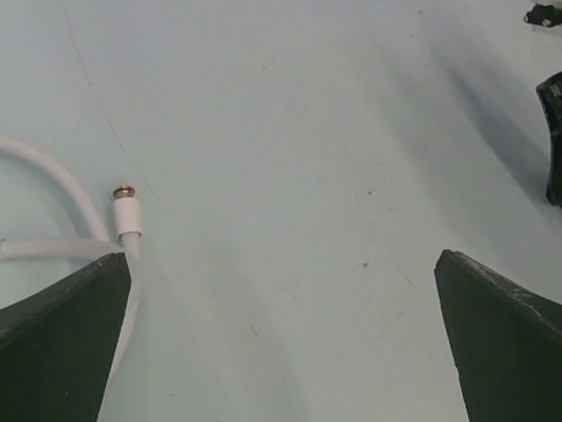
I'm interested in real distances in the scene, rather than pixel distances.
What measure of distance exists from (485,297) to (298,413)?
0.938 ft

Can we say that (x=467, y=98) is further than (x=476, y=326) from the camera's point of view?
Yes

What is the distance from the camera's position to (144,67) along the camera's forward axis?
50.3cm

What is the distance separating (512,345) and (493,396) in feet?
0.05

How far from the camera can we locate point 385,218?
45.5 centimetres

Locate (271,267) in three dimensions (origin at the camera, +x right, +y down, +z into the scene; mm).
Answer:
(-7, 45, 423)

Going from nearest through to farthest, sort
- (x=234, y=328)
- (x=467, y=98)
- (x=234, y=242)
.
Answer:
1. (x=234, y=328)
2. (x=234, y=242)
3. (x=467, y=98)

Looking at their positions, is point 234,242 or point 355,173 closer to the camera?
point 234,242

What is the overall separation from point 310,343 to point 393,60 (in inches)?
12.04

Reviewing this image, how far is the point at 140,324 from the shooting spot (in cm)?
39.1

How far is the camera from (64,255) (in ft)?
1.33

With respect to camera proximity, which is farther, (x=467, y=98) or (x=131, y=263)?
(x=467, y=98)

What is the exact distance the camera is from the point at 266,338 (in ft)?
1.30

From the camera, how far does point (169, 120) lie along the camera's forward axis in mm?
477

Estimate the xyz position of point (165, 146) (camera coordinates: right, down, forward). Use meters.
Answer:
(-0.101, -0.057, 0.464)

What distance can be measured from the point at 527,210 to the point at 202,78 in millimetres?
324

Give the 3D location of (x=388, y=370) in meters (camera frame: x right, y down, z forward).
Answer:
(0.080, 0.118, 0.395)

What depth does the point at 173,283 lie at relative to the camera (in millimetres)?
408

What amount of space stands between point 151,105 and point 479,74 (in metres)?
0.33

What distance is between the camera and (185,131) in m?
0.47

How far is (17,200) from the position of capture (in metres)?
0.43

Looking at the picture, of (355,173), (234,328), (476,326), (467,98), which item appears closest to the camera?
(476,326)
